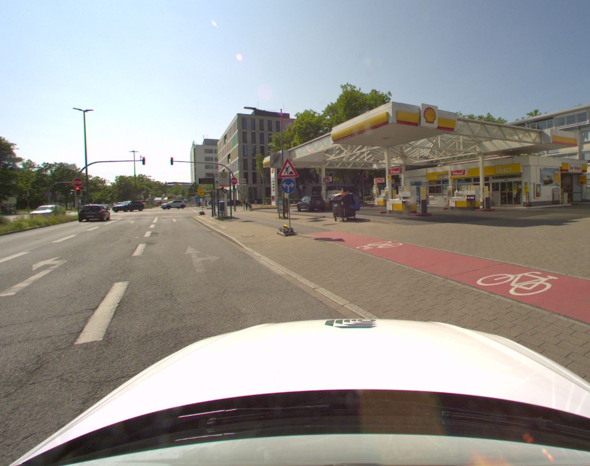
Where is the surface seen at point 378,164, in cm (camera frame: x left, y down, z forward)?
(-1141, -907, 4003)

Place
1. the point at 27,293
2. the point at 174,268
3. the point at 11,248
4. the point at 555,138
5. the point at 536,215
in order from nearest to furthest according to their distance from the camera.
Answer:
the point at 27,293 < the point at 174,268 < the point at 11,248 < the point at 536,215 < the point at 555,138

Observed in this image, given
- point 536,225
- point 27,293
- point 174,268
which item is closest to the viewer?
point 27,293

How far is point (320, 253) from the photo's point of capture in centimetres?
848

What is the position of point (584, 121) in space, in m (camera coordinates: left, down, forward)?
(-37.14, -13.98, 33.16)

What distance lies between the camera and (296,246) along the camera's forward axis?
385 inches

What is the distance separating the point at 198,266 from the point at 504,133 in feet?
69.7

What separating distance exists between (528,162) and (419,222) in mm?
16100

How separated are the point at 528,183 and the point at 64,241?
1192 inches

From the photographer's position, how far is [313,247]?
9514mm

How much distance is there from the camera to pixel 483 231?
961 cm

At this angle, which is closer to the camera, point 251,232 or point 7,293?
point 7,293

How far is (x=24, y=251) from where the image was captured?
12.1m

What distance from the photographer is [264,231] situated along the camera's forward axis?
582 inches

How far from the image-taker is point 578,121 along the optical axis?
33747mm

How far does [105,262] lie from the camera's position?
918 centimetres

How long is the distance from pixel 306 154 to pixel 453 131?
13097 millimetres

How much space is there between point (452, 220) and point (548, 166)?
682 inches

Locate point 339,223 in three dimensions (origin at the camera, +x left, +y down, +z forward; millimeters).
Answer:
(-2360, -484, 15720)

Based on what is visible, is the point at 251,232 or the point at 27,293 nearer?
the point at 27,293

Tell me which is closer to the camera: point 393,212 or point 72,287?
point 72,287

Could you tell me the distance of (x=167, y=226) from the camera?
22277 millimetres

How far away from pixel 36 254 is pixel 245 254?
6736mm
